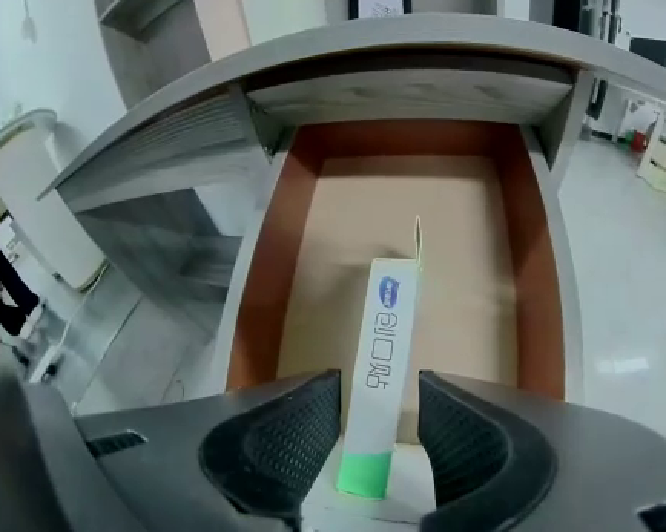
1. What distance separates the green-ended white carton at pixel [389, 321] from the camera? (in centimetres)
10.0 centimetres or so.
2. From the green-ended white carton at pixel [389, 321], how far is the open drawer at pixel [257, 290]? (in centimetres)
The distance is about 9.2 centimetres.
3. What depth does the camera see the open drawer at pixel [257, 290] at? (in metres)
About 0.154 metres.
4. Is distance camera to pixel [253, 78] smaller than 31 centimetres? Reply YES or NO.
YES
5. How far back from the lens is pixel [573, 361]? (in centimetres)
That's 6.9 centimetres.
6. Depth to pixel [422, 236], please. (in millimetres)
I'd estimate 169 millimetres.
